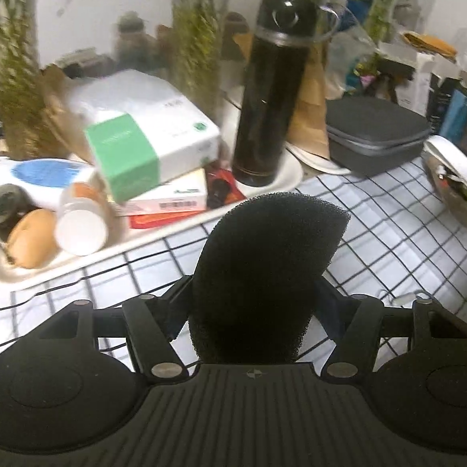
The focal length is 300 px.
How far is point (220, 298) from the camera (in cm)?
12.8
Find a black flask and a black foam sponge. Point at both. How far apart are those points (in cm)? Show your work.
Black flask: pixel (286, 22), depth: about 24.6 cm
Black foam sponge: pixel (264, 257), depth: about 13.5 cm
Gap across the image: about 20.9 cm
Depth gap = 24.6 - 13.5 = 11.1 cm
Distance = sqrt(gap across the image^2 + depth gap^2) = sqrt(20.9^2 + 11.1^2) = 23.7 cm
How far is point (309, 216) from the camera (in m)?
0.14
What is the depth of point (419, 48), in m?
0.62
